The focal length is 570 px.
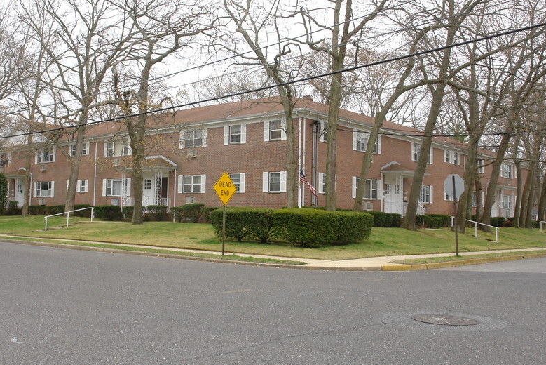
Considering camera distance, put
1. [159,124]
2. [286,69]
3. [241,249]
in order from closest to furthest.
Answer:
[241,249] → [286,69] → [159,124]

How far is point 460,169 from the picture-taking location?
47.1m

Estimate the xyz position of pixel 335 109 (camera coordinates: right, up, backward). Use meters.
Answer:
(2.80, 3.34, -26.24)

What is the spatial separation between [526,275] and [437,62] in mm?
17852

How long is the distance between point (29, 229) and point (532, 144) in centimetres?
3783

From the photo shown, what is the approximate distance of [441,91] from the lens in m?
31.2

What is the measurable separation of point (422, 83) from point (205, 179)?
46.2 ft

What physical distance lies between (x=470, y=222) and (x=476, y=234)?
7.86m

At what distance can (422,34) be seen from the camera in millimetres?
23803

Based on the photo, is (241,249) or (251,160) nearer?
(241,249)

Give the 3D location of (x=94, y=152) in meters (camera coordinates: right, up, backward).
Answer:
(-13.71, 2.29, -42.84)

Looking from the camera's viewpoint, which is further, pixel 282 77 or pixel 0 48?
pixel 0 48

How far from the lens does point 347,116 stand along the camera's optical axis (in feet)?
118

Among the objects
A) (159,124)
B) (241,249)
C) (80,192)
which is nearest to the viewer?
(241,249)

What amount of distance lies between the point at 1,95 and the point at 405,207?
102ft

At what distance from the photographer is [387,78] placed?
34.9 meters

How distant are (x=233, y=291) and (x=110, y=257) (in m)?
8.34

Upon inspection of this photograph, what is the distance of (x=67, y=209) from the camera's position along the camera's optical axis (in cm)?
3532

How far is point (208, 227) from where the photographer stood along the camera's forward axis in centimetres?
2952

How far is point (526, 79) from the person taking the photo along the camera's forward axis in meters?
31.8

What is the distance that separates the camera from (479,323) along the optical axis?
26.5 ft

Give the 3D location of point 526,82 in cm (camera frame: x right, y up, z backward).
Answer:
(1281, 511, -3029)

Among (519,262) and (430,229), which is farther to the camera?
(430,229)
